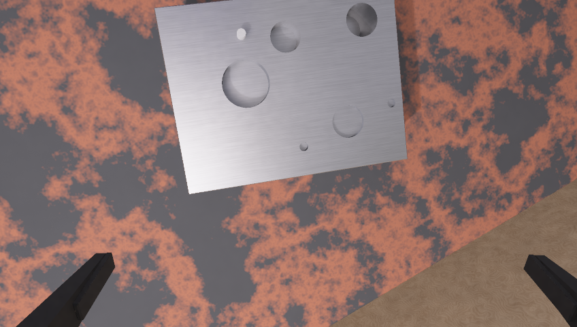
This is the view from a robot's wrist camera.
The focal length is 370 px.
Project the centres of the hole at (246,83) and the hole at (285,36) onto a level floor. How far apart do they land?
44 mm.
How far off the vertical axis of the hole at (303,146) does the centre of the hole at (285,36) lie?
80 mm.
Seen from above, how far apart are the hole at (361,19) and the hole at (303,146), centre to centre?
101 mm.
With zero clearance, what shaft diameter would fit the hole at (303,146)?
7 mm.
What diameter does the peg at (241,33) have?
6 mm.
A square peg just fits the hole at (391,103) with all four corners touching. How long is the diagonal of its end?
6 mm.
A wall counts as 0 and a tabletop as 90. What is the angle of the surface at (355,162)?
90 degrees.
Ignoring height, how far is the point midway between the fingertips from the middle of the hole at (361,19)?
125 mm.
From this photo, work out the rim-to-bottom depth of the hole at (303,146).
4 mm.
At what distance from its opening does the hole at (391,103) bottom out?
4 mm.
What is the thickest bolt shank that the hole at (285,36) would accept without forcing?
22 mm.
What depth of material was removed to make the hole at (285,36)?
20 mm.
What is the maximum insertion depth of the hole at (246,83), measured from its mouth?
13 mm.
